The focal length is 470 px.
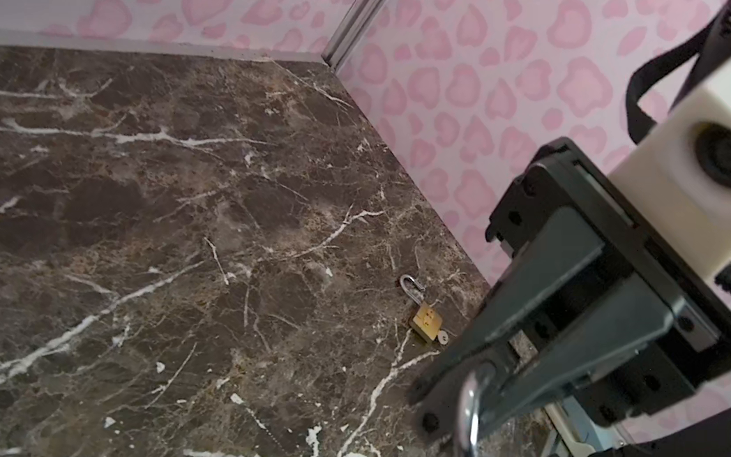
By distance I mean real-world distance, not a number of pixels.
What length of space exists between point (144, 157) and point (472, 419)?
1.690 feet

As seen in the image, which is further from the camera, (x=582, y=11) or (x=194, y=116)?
(x=582, y=11)

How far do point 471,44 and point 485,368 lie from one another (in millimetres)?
767

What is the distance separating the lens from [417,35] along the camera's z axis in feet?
2.81

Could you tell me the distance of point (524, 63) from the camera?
2.478 feet

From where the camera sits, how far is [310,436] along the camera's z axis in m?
0.47

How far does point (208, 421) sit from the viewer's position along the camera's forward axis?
435mm

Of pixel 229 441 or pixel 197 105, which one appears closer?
pixel 229 441

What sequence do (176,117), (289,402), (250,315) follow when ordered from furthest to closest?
(176,117), (250,315), (289,402)

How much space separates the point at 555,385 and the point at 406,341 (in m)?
0.48

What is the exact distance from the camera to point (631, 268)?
145 mm

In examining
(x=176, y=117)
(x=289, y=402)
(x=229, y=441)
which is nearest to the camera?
(x=229, y=441)

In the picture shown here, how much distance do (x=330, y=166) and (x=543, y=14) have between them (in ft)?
1.35

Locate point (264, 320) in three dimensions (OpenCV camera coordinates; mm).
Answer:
(-99, 89, 520)

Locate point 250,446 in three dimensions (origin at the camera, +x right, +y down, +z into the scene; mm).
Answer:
(-95, 178, 440)

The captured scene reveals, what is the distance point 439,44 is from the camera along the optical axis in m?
0.84

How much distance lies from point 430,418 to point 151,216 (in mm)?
447

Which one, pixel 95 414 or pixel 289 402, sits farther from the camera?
pixel 289 402

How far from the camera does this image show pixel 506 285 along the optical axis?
0.488ft

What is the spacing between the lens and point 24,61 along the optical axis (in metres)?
0.55

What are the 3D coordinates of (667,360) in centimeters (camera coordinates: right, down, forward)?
(11.2, 4.6, 15.6)

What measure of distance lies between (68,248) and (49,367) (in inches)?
3.99

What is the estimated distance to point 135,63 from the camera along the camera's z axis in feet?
2.06
